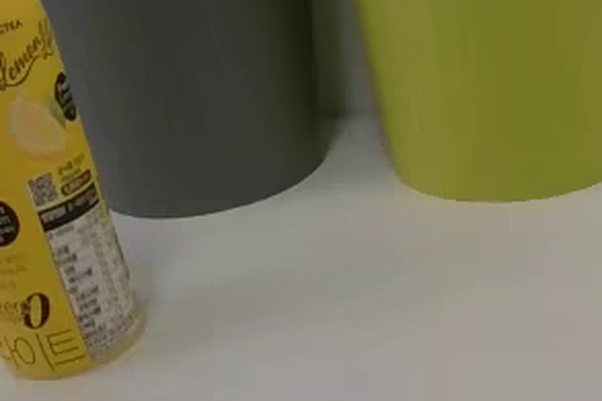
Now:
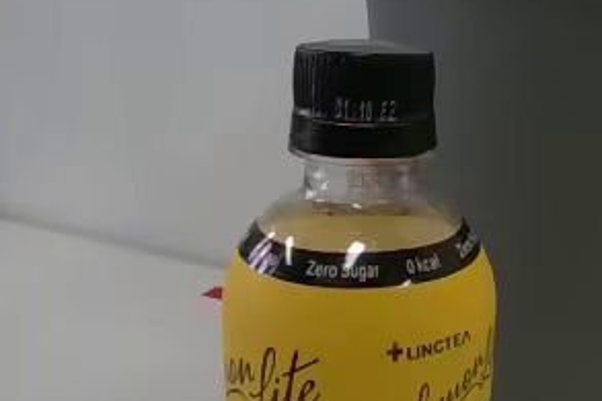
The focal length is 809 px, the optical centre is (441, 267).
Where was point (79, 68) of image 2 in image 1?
out of view
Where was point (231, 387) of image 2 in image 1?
out of view
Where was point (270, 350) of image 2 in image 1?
out of view
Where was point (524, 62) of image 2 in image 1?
out of view
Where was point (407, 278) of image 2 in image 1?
out of view
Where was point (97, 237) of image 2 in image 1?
out of view
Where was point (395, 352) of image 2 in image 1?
out of view
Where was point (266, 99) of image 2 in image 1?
out of view
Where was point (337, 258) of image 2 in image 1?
out of view
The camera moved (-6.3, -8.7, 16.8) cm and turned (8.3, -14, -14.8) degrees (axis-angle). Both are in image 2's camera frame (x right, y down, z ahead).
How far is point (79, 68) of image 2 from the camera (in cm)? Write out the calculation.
In image 1: out of view, so can't triangulate
Depth ≈ 61.8 cm
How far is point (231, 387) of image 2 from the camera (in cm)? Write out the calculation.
In image 1: out of view, so can't triangulate
Depth ≈ 17.8 cm
